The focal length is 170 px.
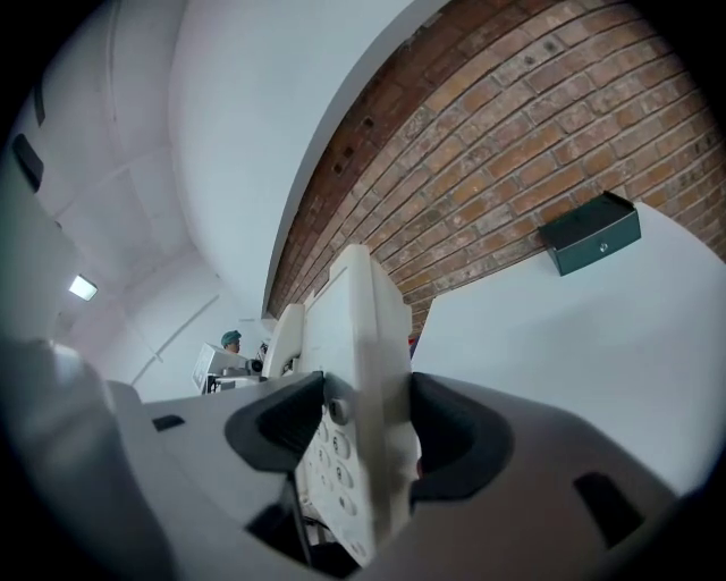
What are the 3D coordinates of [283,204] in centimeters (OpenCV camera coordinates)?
(-32.1, -33.8, 59.7)

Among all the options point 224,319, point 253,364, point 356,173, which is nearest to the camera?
point 253,364

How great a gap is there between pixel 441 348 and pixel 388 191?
0.529 meters

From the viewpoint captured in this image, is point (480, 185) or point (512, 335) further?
point (480, 185)

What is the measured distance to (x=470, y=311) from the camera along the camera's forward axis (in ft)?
1.581

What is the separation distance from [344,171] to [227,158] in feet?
1.979

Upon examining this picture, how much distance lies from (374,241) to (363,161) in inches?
11.80

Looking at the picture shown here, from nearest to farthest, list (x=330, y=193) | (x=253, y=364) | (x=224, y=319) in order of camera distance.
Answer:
(x=253, y=364) → (x=330, y=193) → (x=224, y=319)

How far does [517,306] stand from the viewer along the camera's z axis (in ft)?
1.144

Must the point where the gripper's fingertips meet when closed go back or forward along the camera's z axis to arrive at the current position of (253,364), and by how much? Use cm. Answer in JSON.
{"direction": "forward", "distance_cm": 11.6}

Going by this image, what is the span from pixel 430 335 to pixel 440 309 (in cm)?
11.6

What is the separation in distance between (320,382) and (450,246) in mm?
576

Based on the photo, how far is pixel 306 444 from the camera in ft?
0.273

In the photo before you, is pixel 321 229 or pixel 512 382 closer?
pixel 512 382

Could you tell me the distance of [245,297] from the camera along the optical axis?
1.935m

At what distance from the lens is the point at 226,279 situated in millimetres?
1968

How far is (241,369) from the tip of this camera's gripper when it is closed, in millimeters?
207

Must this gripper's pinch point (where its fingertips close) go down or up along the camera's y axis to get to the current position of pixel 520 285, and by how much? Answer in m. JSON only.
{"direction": "up", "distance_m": 0.067}

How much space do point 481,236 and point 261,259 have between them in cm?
114.6

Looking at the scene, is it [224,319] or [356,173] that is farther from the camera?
[224,319]

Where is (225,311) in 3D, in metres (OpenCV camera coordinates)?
(-1.999, 0.301, 2.057)

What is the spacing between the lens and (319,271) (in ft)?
3.333

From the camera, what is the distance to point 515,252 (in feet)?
1.391

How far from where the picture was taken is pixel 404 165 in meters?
0.447

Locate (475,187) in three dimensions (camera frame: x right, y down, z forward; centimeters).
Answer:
(31.0, -28.7, 38.7)

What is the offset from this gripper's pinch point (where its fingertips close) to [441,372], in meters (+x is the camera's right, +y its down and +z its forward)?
(0.207, 0.160, 0.292)

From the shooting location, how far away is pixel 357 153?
485 mm
